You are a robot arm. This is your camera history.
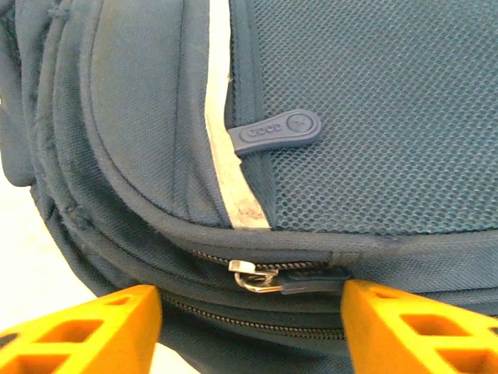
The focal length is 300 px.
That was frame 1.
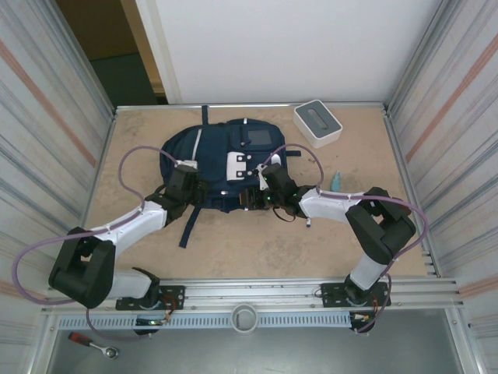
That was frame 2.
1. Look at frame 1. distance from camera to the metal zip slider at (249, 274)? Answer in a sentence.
The photo places the metal zip slider at (249, 274) at a depth of 8.2 centimetres.
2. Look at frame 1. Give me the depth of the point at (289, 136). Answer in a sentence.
The distance between the lens and the point at (289, 136) is 9.1 centimetres.
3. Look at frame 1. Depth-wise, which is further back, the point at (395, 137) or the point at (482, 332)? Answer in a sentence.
Given the point at (395, 137) and the point at (482, 332), the farther one from the lens is the point at (395, 137).
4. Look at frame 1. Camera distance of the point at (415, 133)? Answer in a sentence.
The estimated depth of the point at (415, 133) from the camera is 9.1 centimetres.
